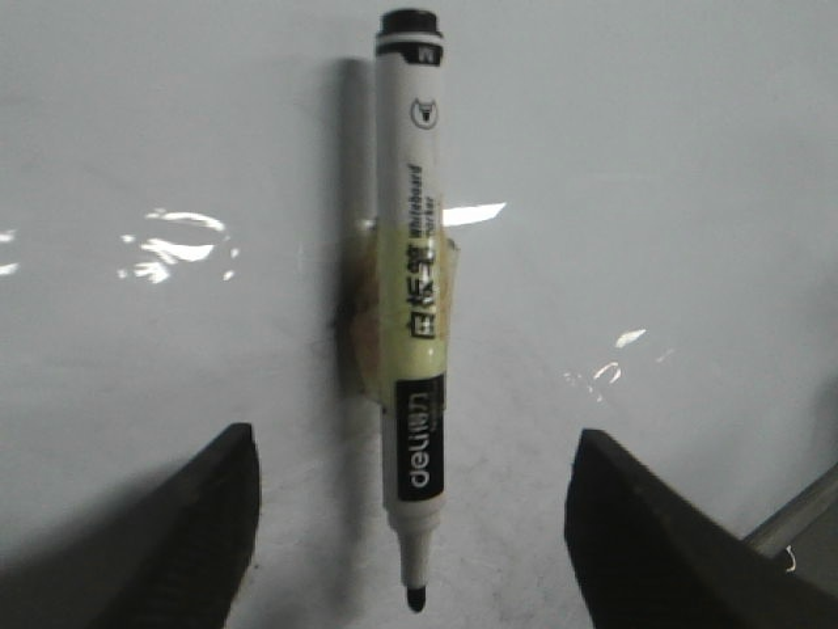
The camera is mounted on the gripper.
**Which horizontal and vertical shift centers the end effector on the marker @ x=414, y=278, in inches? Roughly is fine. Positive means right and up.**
(+0, +1)

